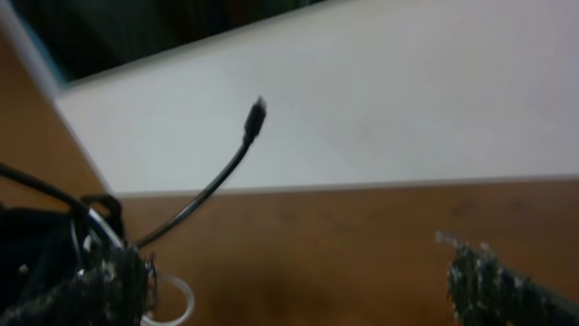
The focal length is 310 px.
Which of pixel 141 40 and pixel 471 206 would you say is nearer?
pixel 471 206

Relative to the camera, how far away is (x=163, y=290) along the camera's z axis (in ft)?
1.871

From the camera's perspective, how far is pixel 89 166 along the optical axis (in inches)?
39.59

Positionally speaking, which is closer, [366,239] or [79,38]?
[366,239]

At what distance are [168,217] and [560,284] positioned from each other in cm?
78.5

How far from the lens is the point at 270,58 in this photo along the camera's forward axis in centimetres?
61.9

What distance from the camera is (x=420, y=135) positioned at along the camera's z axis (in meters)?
0.590

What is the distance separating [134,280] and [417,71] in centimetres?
55.8

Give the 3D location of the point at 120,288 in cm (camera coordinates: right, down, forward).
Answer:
(-4.6, 3.4, 8.3)

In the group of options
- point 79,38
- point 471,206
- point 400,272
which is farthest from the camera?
point 79,38

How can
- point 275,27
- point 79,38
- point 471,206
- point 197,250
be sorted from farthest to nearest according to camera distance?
point 79,38, point 197,250, point 275,27, point 471,206

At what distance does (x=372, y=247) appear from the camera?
52.3 centimetres

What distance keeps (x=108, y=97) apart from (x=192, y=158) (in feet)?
0.942

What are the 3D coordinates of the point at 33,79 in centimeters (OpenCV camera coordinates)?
(-73.7, -24.2, 88.2)

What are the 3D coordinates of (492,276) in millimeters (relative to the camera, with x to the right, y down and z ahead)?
(50, 28, 75)

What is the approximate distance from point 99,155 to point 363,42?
0.882 m

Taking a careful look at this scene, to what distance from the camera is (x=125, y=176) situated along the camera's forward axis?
98.6 centimetres

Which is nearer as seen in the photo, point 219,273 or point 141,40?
point 219,273

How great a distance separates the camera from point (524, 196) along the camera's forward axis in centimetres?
52.5

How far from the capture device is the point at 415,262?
469mm

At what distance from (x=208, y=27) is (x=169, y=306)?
57.2cm

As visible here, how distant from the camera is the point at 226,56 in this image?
25.64 inches

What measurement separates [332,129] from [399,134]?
5.31 inches
